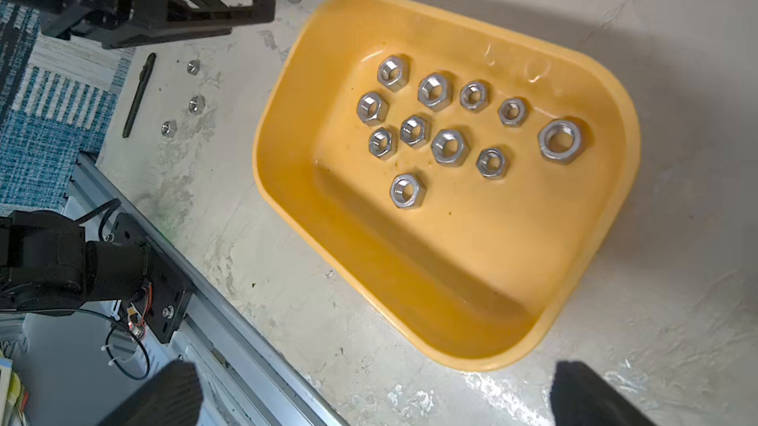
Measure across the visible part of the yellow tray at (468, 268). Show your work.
Real size ~ 16.4 cm
Edges: (363, 294), (511, 31)
Size in pixels = sqrt((511 - 363)**2 + (294 - 31)**2) = 302 px
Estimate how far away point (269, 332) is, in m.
0.353
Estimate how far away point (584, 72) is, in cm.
18.6
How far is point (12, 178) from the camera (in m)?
0.608
